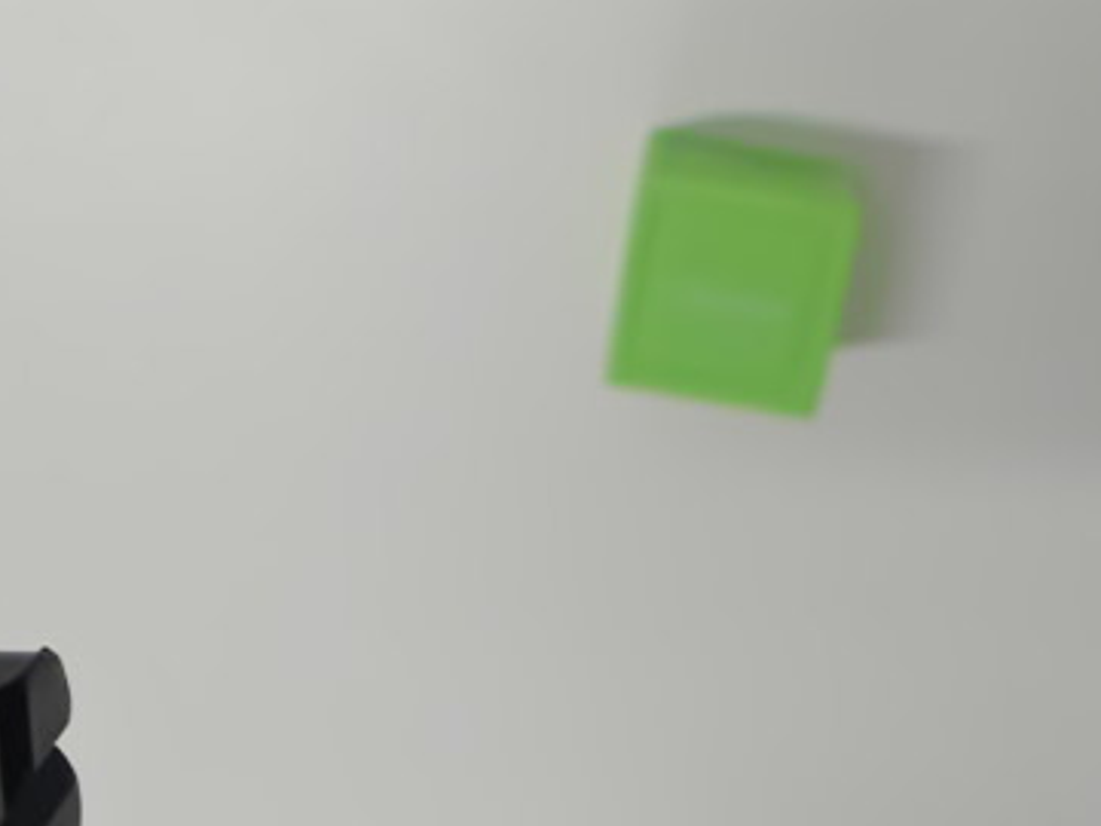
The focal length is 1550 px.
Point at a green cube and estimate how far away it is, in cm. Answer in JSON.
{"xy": [744, 234], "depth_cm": 36.7}
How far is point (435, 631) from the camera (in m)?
0.457
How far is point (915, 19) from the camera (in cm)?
40.5
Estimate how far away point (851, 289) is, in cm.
42.6
